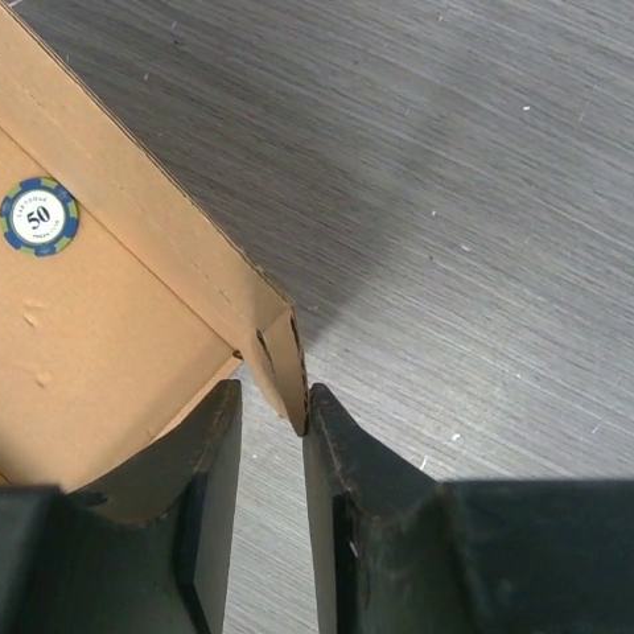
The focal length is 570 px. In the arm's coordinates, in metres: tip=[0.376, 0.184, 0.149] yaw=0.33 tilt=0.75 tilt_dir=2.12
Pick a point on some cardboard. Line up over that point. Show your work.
Cardboard: at (32, 359)
Where the gripper would land: (328, 322)
Gap right in the picture ≈ -0.151 m
Gap up in the picture ≈ -0.020 m
Picture right, in the arm's axes = (cos(yaw), sin(yaw)) = (cos(0.33), sin(0.33)) = (0.946, 0.324)
Picture up, in the arm's axes = (-sin(yaw), cos(yaw)) = (-0.324, 0.946)
Move = gap right × picture right + gap up × picture up = -0.151 × (0.946, 0.324) + (-0.020) × (-0.324, 0.946) = (-0.136, -0.068) m
Goal = tip + move = (0.376, 0.184) + (-0.136, -0.068) = (0.240, 0.116) m
Distance to move = √((-0.136)² + (-0.068)²) = 0.152 m
Already lined up (within 0.02 m)? 0.152 ≥ 0.02, so no
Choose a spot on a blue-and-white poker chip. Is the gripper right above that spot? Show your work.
Blue-and-white poker chip: at (40, 214)
Where the gripper would land: (328, 322)
Gap right in the picture ≈ -0.144 m
Gap up in the picture ≈ 0.054 m
Picture right, in the arm's axes = (cos(yaw), sin(yaw)) = (cos(0.33), sin(0.33)) = (0.946, 0.324)
Picture up, in the arm's axes = (-sin(yaw), cos(yaw)) = (-0.324, 0.946)
Move = gap right × picture right + gap up × picture up = -0.144 × (0.946, 0.324) + 0.054 × (-0.324, 0.946) = (-0.154, 0.004) m
Goal = tip + move = (0.376, 0.184) + (-0.154, 0.004) = (0.222, 0.188) m
Distance to move = √((-0.154)² + 0.004²) = 0.154 m
Lined up (within 0.02 m)? 0.154 ≥ 0.02, so no
